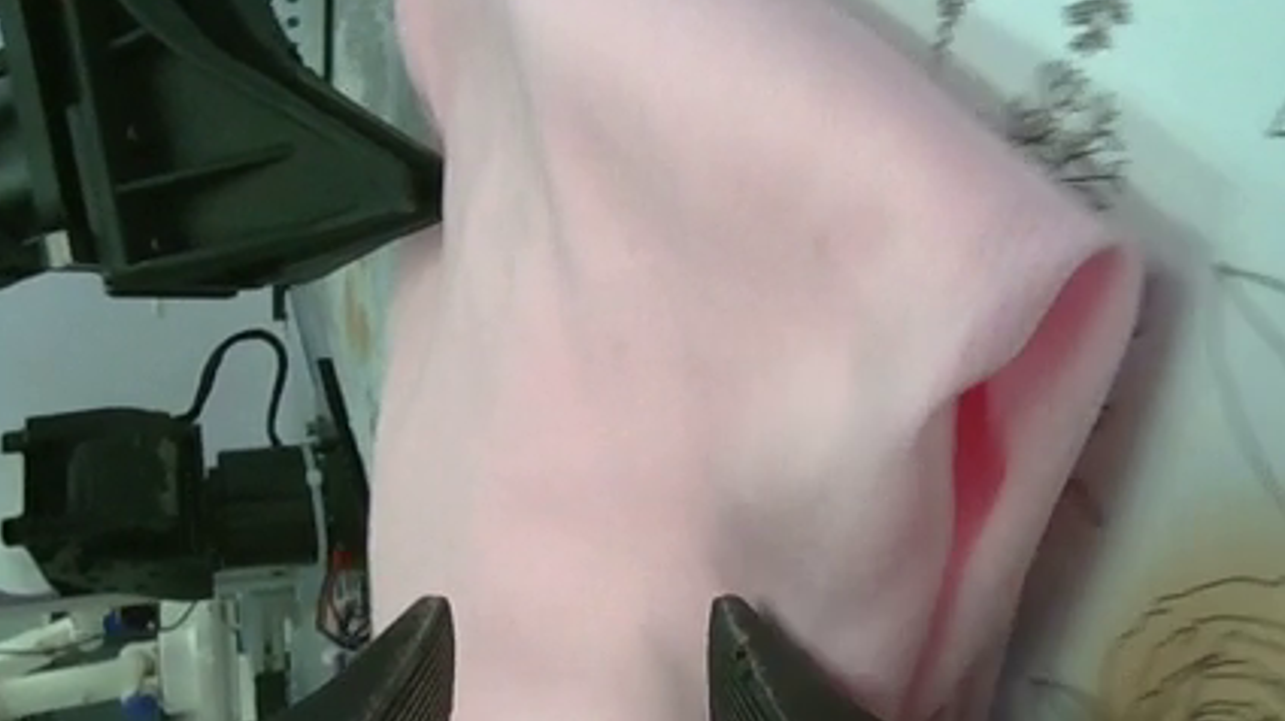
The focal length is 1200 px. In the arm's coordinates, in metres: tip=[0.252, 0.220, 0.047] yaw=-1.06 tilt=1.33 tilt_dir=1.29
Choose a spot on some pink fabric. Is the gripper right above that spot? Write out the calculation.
Pink fabric: at (753, 331)
Where the gripper would land: (827, 600)
Gap right in the image ≈ 0.002 m
Gap up in the image ≈ 0.036 m
Image right, in the arm's axes = (cos(yaw), sin(yaw)) = (cos(-1.06), sin(-1.06)) = (0.489, -0.872)
Image up, in the arm's axes = (-sin(yaw), cos(yaw)) = (0.872, 0.489)
Move = gap right × image right + gap up × image up = 0.002 × (0.489, -0.872) + 0.036 × (0.872, 0.489) = (0.032, 0.016) m
Target = tip + move = (0.252, 0.220) + (0.032, 0.016) = (0.284, 0.236) m
Length of the move = √(0.032² + 0.016²) = 0.036 m
Lined up (within 0.02 m)? 0.036 ≥ 0.02, so no
